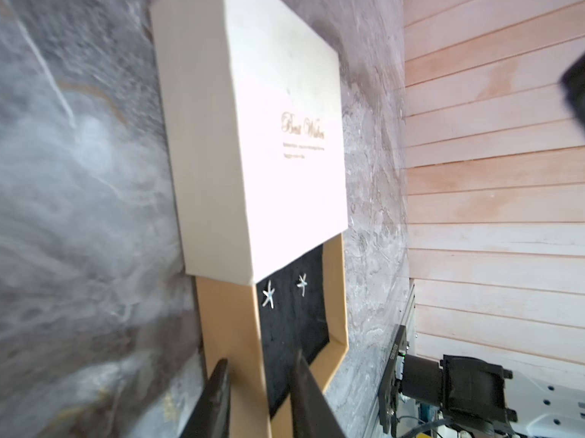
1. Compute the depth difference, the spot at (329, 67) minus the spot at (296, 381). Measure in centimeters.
4.5
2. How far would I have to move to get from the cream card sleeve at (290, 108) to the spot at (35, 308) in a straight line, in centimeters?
9.6
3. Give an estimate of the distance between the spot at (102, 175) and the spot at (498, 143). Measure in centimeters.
74.3
